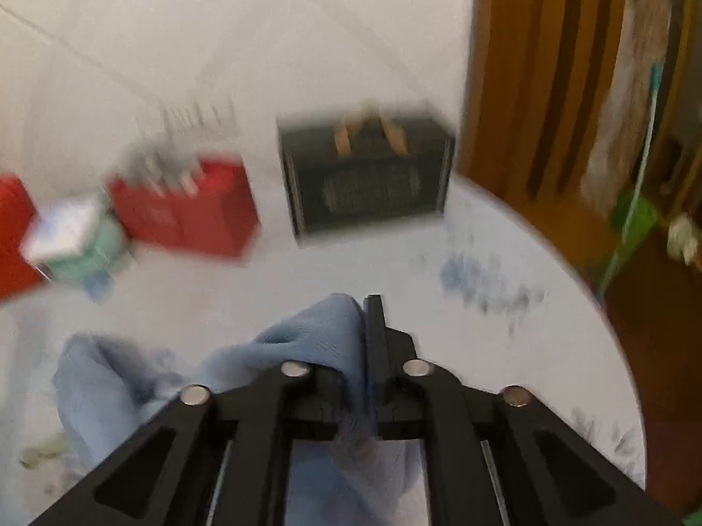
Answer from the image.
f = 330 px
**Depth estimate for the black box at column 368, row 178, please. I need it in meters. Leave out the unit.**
0.513

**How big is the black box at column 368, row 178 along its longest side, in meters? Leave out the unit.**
0.276

